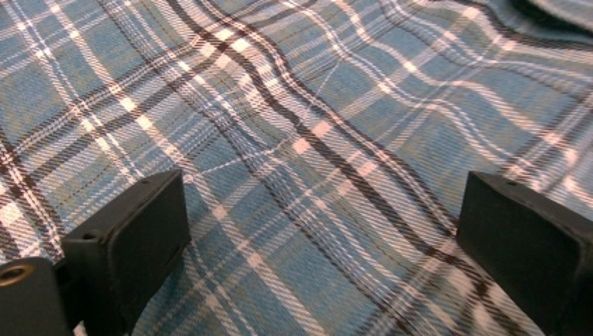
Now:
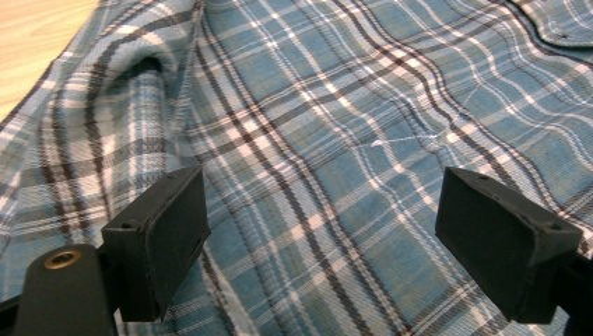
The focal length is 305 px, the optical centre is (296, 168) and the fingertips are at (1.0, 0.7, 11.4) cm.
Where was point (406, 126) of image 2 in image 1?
[225, 146]
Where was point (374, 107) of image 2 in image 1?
[180, 124]
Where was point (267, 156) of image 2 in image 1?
[15, 234]
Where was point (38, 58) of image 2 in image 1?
out of view
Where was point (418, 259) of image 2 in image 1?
out of view
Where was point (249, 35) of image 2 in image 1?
[11, 45]
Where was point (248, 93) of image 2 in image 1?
[0, 135]
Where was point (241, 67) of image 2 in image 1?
out of view
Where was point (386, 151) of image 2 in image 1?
[200, 190]
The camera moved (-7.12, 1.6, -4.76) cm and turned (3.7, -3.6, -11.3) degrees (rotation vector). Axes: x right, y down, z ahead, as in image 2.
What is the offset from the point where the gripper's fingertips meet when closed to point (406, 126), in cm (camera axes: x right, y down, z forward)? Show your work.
Same point in image 1: (225, 146)
Lens distortion: small
Corrected for the turn = (225, 146) rotated by (-3.7, 3.6, 11.3) degrees = (249, 154)
Disparity in x = 249 - 406 = -157 px
Pixels from centre = 249 - 296 = -47 px
Depth = (focal length * move right - pixels from centre * move ahead) / disparity = (305 * (-7.12) - (-47) * (-4.76)) / (-157) = (-2171.6 - 223.72) / (-157) = -2395.32 / (-157) = 15.3 cm
Right of the camera = (x - centre x) * depth / focal length = (406 - 296) * 15.3 / 305 = 5.5 cm
Down from the camera = (y - centre y) * depth / focal length = (126 - 168) * 15.3 / 305 = -2.1 cm
Offset = (right, down, depth) - fingertips = (5.5, -2.1, 15.3) - (1.0, 0.7, 11.4) = (4.5, -2.8, 3.9) cm
Would closing now pinch that exact spot? no
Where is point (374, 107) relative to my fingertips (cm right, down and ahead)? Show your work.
Same point in image 1: (180, 124)
Lens distortion: small
Corrected for the turn = (180, 124) rotated by (-3.7, 3.6, 11.3) degrees = (211, 125)
Disparity in x = 211 - 374 = -163 px
Pixels from centre = 211 - 296 = -85 px
Depth = (focal length * move right - pixels from centre * move ahead) / disparity = (305 * (-7.12) - (-85) * (-4.76)) / (-163) = (-2171.6 - 404.6) / (-163) = -2576.2 / (-163) = 15.8 cm
Right of the camera = (x - centre x) * depth / focal length = (374 - 296) * 15.8 / 305 = 4.0 cm
Down from the camera = (y - centre y) * depth / focal length = (107 - 168) * 15.8 / 305 = -3.2 cm
Offset = (right, down, depth) - fingertips = (4.0, -3.2, 15.8) - (1.0, 0.7, 11.4) = (3.0, -3.9, 4.4) cm
Would closing now pinch that exact spot? no
